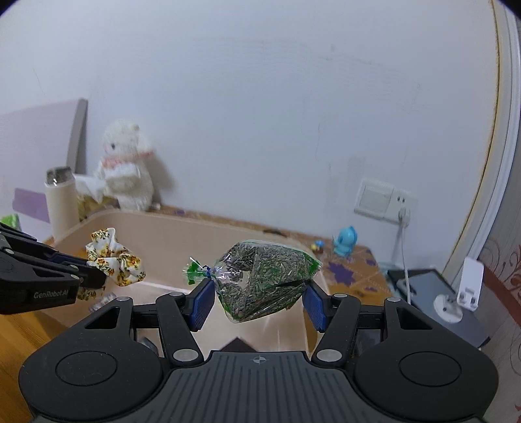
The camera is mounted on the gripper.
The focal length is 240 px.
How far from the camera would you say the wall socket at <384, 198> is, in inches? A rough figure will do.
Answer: 22 inches
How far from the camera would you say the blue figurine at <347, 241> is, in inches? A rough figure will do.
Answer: 21 inches
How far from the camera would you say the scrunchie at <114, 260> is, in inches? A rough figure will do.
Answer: 8 inches
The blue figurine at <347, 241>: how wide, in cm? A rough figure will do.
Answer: 5 centimeters
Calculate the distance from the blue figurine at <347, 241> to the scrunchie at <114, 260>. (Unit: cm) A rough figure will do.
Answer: 47 centimeters
